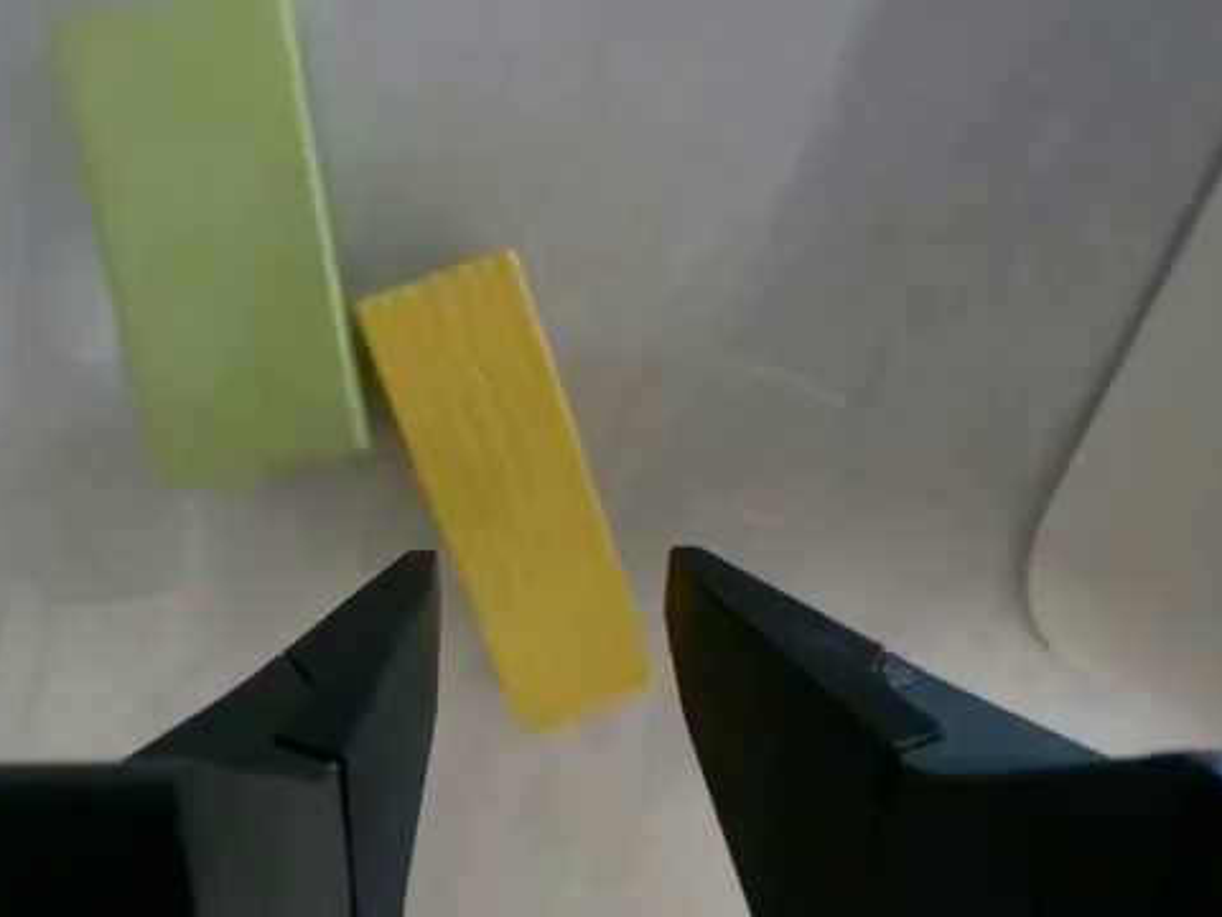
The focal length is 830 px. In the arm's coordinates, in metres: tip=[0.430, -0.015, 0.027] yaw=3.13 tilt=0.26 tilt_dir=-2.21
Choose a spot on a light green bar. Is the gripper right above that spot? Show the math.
Light green bar: pixel (207, 243)
Spot straight below the gripper: (561, 580)
Error right in the picture ~ -0.046 m
Error up in the picture ~ 0.045 m
Picture right, in the arm's axes = (cos(yaw), sin(yaw)) = (cos(3.13), sin(3.13)) = (-1.000, 0.012)
Picture up, in the arm's axes = (-sin(yaw), cos(yaw)) = (-0.012, -1.000)
Move = error right * picture right + error up * picture up = -0.046 * (-1.000, 0.012) + 0.045 * (-0.012, -1.000) = (0.045, -0.046) m
New position = tip + move = (0.430, -0.015) + (0.045, -0.046) = (0.475, -0.061) m
Length of the move = sqrt(0.045**2 + (-0.046)**2) = 0.064 m
Lined up (within 0.02 m)? 0.064 >= 0.02, so no
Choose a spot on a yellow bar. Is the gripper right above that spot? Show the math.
Yellow bar: pixel (505, 485)
Spot straight below the gripper: (561, 580)
Error right in the picture ~ -0.008 m
Error up in the picture ~ 0.014 m
Picture right, in the arm's axes = (cos(yaw), sin(yaw)) = (cos(3.13), sin(3.13)) = (-1.000, 0.012)
Picture up, in the arm's axes = (-sin(yaw), cos(yaw)) = (-0.012, -1.000)
Move = error right * picture right + error up * picture up = -0.008 * (-1.000, 0.012) + 0.014 * (-0.012, -1.000) = (0.008, -0.014) m
New position = tip + move = (0.430, -0.015) + (0.008, -0.014) = (0.438, -0.029) m
Length of the move = sqrt(0.008**2 + (-0.014)**2) = 0.016 m
Lined up (within 0.02 m)? 0.016 < 0.02, so yes
